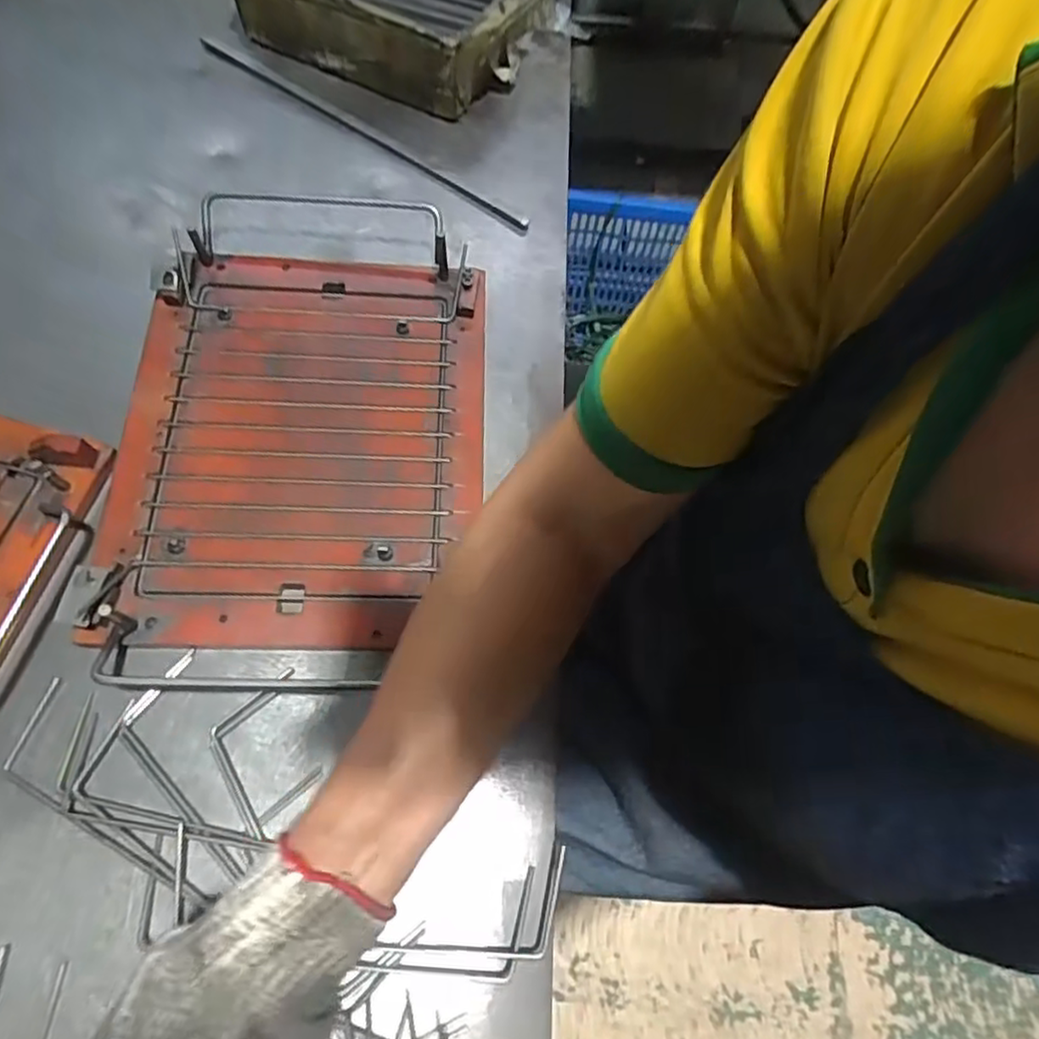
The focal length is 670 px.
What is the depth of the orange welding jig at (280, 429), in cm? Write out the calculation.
Edges: (117, 453), (484, 453)
True size ≈ 25.2 cm
Size in pixels = 484 - 117 = 367 px
Depth = focal length × true size / size in pixels = 670 × 25.2 / 367 = 46.0 cm
